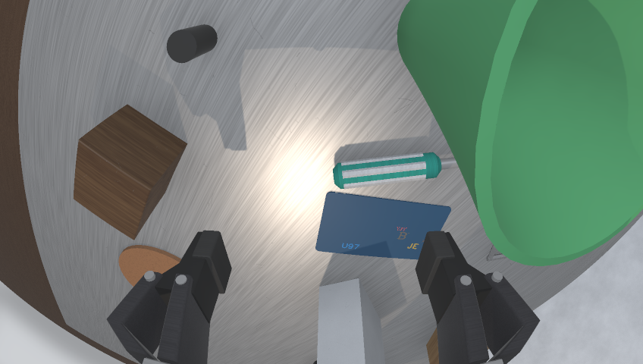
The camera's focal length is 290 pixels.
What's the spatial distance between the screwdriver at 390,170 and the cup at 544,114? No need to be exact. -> 8 cm
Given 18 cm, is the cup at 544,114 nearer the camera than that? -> yes
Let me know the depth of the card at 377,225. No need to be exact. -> 19 cm
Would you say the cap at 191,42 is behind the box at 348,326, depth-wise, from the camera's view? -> no
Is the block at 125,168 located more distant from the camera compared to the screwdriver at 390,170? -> no
